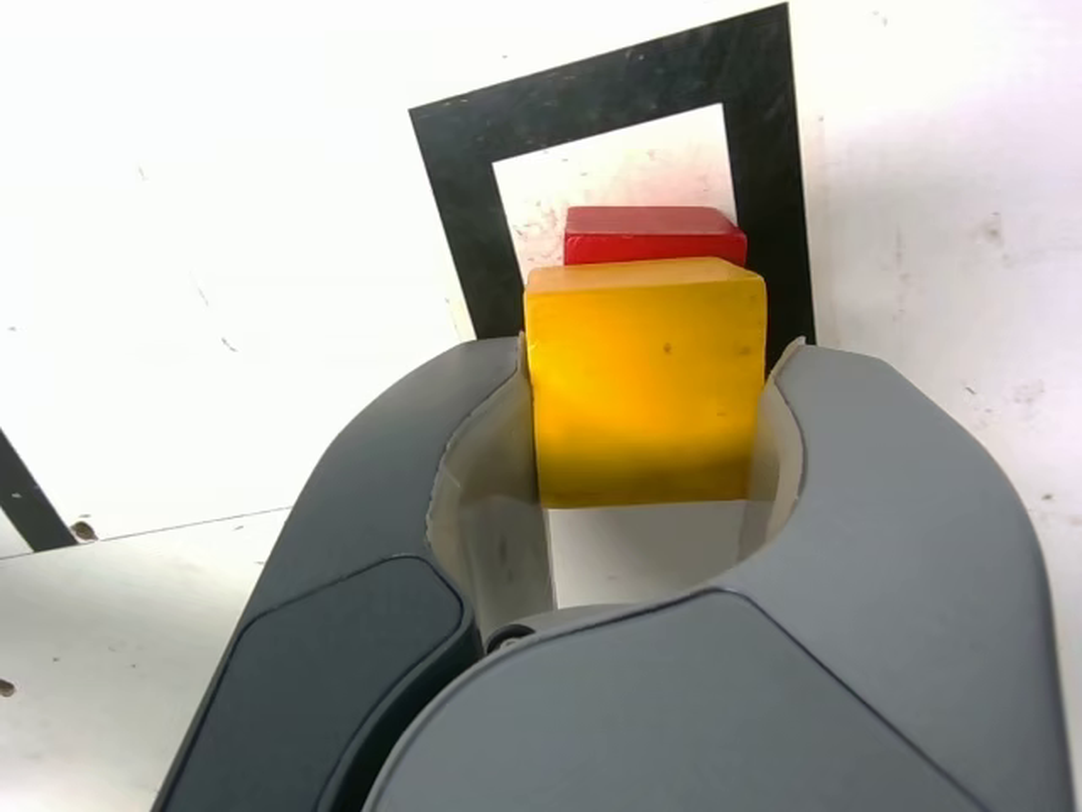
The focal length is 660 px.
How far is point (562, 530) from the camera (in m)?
0.226
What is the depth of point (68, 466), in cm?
22.8
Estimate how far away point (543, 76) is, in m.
0.167
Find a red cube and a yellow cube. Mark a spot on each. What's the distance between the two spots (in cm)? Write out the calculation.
Red cube: at (602, 232), depth ≈ 14.8 cm
Yellow cube: at (621, 423), depth ≈ 11.1 cm
Difference across the image ≈ 4.2 cm
Depth difference = 14.8 - 11.1 = 3.7 cm
Distance = √(difference across the image² + depth difference²) = √(4.2² + 3.7²) = 5.6 cm
